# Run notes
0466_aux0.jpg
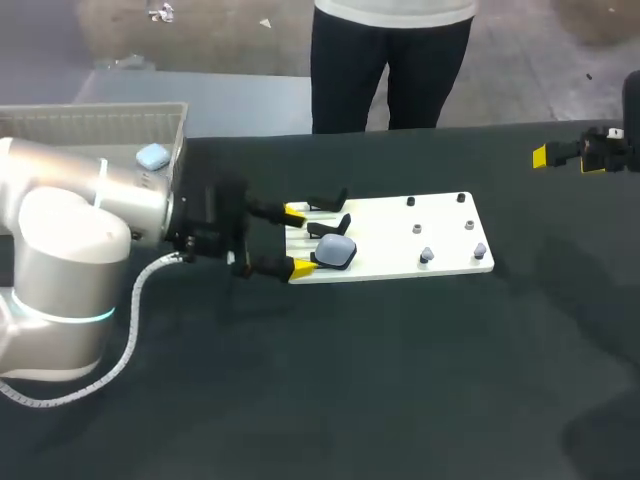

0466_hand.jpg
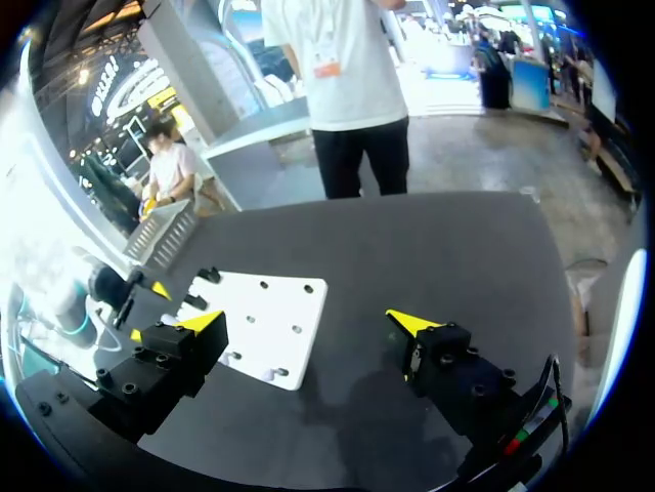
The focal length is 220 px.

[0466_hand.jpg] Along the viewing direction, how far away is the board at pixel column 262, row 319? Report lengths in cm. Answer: 29.6 cm.
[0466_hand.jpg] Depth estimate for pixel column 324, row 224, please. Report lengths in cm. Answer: 38.8 cm.
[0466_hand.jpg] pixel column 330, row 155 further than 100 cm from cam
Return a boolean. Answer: False
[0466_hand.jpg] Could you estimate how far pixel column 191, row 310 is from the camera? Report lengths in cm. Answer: 36.2 cm.
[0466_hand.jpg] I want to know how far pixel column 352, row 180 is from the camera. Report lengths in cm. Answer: 83.9 cm.
